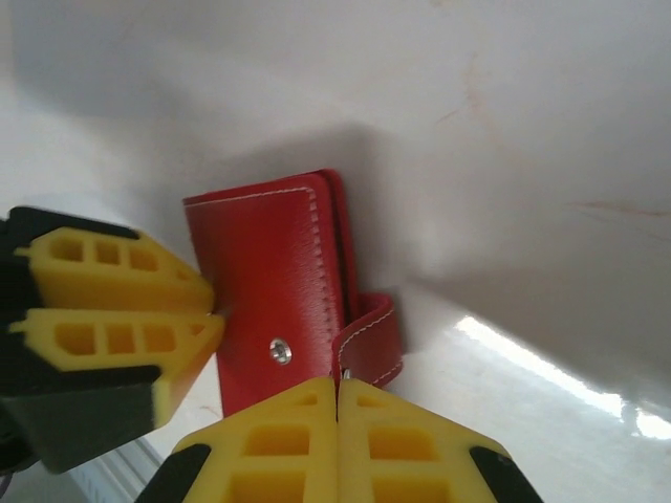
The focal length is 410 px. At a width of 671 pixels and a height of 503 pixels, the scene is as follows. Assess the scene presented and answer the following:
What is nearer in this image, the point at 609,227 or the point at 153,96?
the point at 609,227

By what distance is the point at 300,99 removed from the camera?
0.133 metres

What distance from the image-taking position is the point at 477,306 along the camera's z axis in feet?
0.370

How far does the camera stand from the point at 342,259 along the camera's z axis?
0.119m

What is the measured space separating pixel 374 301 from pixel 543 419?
0.181 ft

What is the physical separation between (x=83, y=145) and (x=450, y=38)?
0.675ft

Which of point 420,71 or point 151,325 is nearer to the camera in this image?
point 420,71

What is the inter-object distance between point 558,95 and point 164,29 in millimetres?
150

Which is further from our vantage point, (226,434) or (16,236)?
(16,236)

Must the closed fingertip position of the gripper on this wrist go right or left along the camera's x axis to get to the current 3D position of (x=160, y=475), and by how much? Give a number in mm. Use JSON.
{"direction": "left", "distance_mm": 25}

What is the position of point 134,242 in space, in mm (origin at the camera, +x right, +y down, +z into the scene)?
(-72, -3, 148)

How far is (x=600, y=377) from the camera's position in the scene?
0.098 meters

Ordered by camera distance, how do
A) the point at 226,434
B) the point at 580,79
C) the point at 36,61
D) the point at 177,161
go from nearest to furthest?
the point at 226,434, the point at 580,79, the point at 177,161, the point at 36,61

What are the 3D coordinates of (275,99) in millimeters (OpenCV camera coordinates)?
(-20, -52, 139)

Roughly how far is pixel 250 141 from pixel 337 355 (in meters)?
0.089

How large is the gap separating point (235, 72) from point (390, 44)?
0.205ft

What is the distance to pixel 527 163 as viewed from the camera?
0.322 feet

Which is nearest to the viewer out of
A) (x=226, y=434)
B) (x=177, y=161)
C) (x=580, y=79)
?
(x=226, y=434)

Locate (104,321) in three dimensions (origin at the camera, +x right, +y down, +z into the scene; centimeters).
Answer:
(-6.7, 2.0, 12.0)

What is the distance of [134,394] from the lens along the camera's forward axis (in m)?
0.116

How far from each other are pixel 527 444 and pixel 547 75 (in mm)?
95

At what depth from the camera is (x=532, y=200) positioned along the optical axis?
9.9 cm

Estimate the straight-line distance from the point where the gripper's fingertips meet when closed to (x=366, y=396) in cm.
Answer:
1.5

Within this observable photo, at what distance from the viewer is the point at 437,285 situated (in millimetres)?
118

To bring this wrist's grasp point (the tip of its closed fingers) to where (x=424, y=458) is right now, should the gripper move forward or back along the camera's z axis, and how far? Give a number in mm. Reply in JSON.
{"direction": "back", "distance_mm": 24}

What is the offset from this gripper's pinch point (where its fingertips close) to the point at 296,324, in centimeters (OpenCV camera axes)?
(-1.3, -1.2, 3.1)

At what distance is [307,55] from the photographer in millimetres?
128
